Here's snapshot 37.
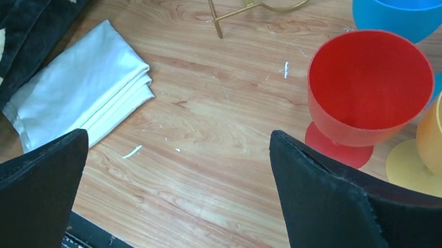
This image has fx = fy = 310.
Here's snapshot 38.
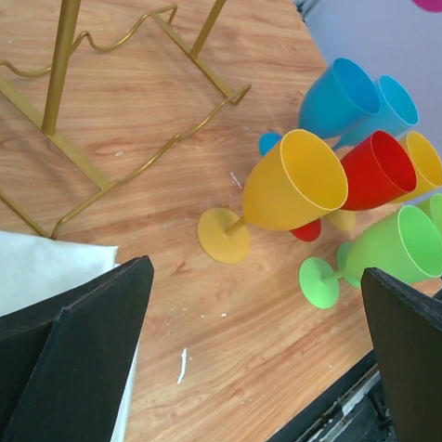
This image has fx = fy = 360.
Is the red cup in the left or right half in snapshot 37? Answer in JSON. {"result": "right"}
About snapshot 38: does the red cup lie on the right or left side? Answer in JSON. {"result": "right"}
